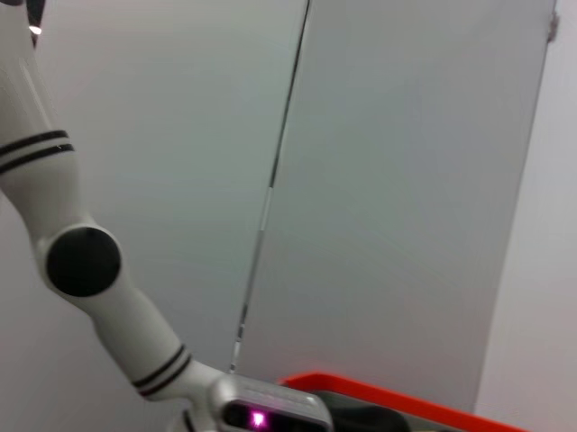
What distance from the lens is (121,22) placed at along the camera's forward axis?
784 mm

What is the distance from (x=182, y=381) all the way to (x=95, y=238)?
0.133 m

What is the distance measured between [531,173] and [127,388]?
69.4cm

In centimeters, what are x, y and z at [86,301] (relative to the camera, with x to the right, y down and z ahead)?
(-15.9, 6.4, 42.0)

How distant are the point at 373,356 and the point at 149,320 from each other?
48.9cm

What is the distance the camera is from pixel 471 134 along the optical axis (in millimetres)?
873

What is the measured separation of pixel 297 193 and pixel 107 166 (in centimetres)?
27.7

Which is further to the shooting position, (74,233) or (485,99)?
(485,99)

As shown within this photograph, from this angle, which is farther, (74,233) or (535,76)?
(535,76)

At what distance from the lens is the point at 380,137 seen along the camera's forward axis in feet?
2.780

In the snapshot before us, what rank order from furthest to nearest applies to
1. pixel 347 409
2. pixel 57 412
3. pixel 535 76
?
pixel 535 76 → pixel 57 412 → pixel 347 409

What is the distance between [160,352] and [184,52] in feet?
1.650

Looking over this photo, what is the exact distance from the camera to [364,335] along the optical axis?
84.5 centimetres

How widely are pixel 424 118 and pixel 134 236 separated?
1.561ft

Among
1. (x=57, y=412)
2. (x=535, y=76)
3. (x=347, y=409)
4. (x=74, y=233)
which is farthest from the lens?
(x=535, y=76)

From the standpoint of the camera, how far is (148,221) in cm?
79.1

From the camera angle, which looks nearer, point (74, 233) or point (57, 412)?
point (74, 233)

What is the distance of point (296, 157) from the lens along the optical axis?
0.826m

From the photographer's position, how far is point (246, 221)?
2.671ft

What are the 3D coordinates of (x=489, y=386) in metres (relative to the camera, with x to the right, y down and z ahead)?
(0.306, 0.264, 0.862)

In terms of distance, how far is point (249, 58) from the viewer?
0.814 metres

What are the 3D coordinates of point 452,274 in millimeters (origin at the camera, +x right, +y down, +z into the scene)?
(250, 90, 869)

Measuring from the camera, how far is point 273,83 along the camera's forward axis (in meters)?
0.820
